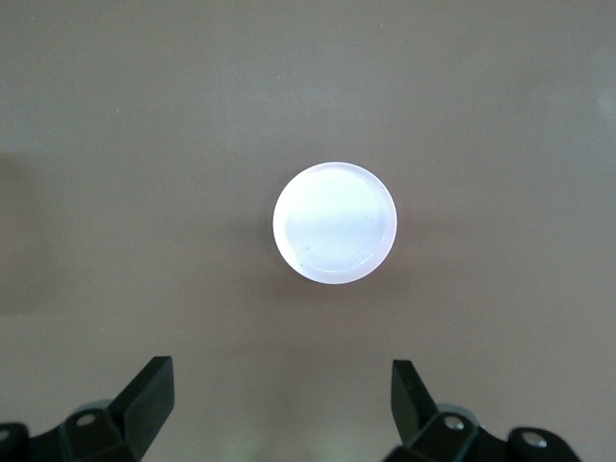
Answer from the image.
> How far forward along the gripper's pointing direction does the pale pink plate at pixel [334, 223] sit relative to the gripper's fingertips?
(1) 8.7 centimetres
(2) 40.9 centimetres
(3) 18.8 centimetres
(2) 40.9 centimetres
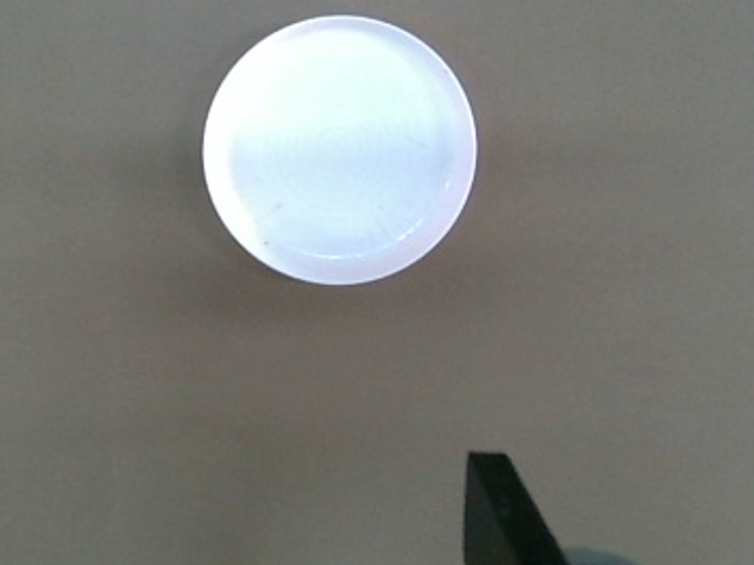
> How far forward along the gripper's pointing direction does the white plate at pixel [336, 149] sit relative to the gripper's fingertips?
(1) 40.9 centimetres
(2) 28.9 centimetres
(1) 40.9 centimetres
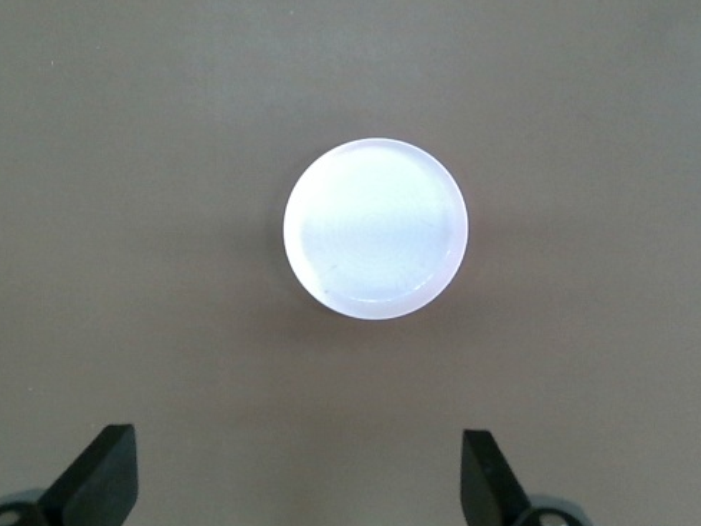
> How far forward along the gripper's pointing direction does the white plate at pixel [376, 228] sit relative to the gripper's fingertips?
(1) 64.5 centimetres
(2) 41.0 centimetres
(2) 41.0 centimetres
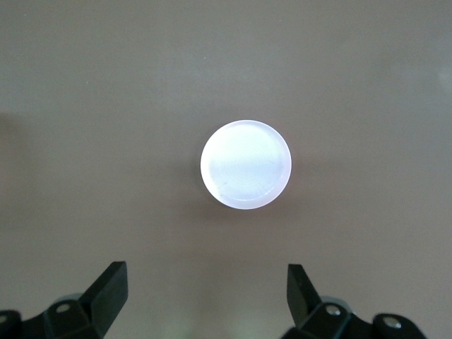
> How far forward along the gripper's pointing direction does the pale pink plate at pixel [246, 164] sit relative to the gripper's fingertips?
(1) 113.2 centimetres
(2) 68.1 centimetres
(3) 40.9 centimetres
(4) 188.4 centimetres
(3) 40.9 centimetres
